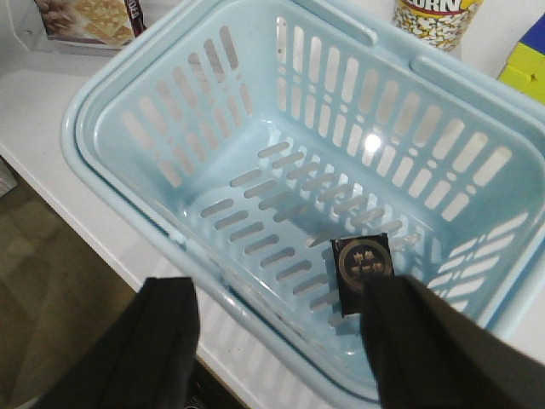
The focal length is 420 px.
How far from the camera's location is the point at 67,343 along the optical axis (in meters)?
1.217

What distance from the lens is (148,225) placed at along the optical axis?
26.4 centimetres

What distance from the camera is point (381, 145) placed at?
1.295 ft

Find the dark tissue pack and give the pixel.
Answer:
[362, 268]

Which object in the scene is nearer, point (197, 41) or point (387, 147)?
point (197, 41)

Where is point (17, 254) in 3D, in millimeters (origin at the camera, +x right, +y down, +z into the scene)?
(-798, 189, 1338)

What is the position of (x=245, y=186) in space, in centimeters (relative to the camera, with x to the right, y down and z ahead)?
(-2.7, -0.9, 46.5)

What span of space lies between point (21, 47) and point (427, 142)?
54.8 cm

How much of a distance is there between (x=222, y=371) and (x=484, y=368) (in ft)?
1.203

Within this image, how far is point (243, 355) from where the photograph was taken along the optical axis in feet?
1.323

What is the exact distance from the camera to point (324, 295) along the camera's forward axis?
411 mm

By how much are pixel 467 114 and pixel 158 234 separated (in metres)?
0.227

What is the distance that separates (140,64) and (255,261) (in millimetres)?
217

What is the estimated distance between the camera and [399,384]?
0.080 m

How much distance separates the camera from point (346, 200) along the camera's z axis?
0.449 meters

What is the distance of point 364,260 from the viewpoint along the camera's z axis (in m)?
0.394

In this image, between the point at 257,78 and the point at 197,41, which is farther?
the point at 257,78

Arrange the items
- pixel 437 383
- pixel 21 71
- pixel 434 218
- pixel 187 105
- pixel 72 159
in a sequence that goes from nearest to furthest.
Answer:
pixel 437 383 < pixel 72 159 < pixel 187 105 < pixel 434 218 < pixel 21 71
